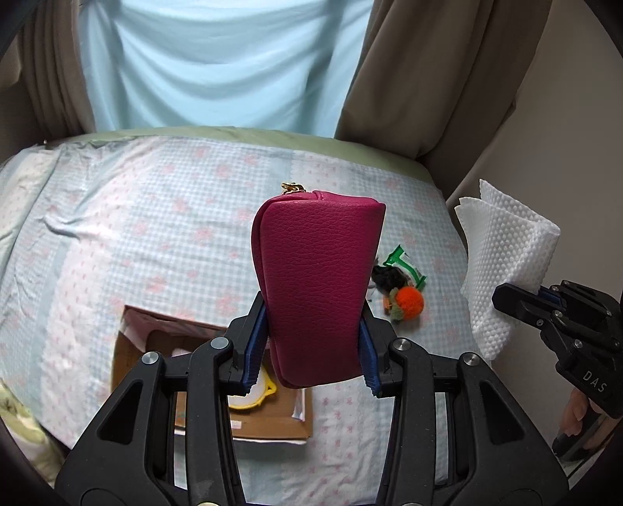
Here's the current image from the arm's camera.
Operator: As seen in the photo, which lies farther from the camera: the cardboard box @ 269,424 or the magenta pouch @ 317,288?
Robot: The cardboard box.
Operator: I'd like to know the width of the magenta pouch @ 317,288. Spell it out.
Robot: Five centimetres.
